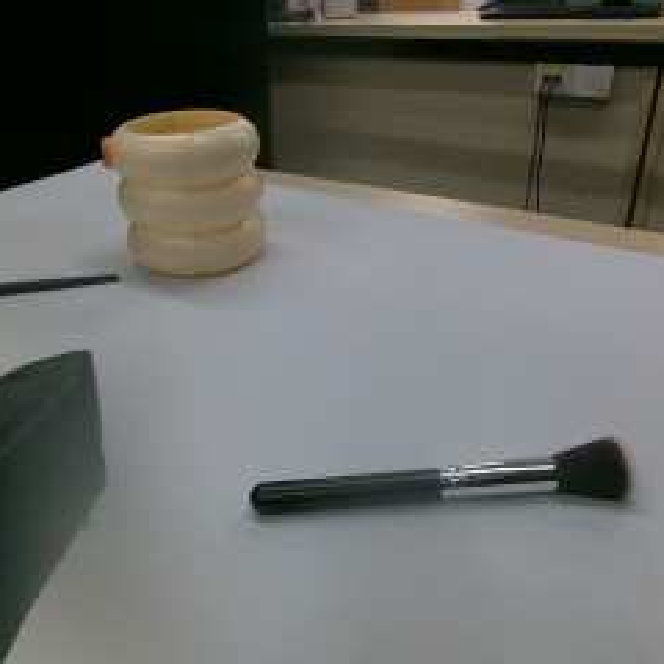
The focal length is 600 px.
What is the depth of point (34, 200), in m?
0.600
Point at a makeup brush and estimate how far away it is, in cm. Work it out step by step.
Position in the image: (444, 485)
Opposite edges: (260, 483), (628, 468)
Apparent size = √((628 - 260)² + (483 - 468)²) = 368 px
Physical size ≈ 14.3 cm
Depth = focal length · physical size / apparent size = 600 · 14.3 / 368 = 23.3 cm
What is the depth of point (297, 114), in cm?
176.9
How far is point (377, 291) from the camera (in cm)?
39.8
